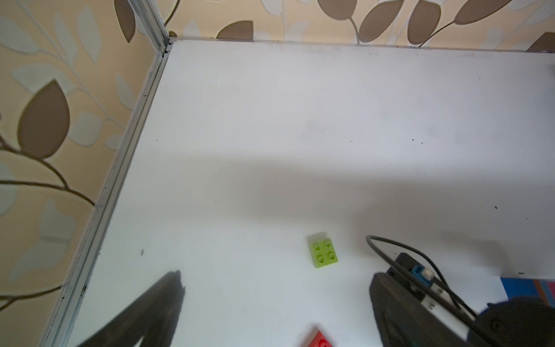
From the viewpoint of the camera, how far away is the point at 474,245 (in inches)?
11.61

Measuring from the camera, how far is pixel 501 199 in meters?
0.322

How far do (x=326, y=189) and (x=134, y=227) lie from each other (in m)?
0.315

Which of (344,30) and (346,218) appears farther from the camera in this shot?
(344,30)

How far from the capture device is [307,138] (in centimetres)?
36.9

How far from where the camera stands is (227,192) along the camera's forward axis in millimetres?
327

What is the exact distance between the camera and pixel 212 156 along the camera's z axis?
35.5cm

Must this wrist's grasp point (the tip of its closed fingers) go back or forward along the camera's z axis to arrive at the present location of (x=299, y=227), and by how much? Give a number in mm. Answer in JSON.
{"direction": "forward", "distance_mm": 210}

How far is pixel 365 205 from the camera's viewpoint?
0.319 metres

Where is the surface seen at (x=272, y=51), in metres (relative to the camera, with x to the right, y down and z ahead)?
(-0.009, -0.271, 0.465)

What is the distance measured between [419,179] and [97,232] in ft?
1.830

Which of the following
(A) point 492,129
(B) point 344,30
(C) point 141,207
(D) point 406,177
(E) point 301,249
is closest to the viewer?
(E) point 301,249

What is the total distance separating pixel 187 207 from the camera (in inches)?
12.49

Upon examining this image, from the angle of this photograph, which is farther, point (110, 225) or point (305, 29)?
point (305, 29)

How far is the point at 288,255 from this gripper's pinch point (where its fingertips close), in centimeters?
20.6

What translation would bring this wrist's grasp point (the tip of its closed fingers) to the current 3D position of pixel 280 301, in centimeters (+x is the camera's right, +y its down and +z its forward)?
(0.5, 11.6, 17.2)

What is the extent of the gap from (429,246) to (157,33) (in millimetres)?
705

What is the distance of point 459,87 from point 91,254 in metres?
0.762

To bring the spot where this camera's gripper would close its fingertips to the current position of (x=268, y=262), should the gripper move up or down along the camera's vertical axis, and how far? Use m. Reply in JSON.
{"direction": "down", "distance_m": 0.074}

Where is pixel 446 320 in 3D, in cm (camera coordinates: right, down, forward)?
(21.4, 17.5, 24.3)

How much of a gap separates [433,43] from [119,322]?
2.324 feet

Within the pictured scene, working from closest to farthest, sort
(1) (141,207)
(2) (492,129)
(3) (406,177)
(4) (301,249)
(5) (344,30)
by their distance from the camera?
(4) (301,249) → (1) (141,207) → (3) (406,177) → (2) (492,129) → (5) (344,30)

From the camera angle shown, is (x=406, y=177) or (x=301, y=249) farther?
(x=406, y=177)

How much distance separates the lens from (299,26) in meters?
0.473

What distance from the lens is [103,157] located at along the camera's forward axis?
0.378 metres

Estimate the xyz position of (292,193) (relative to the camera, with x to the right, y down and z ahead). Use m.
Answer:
(0.027, 0.033, 0.327)

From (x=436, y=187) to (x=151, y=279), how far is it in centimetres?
47.1
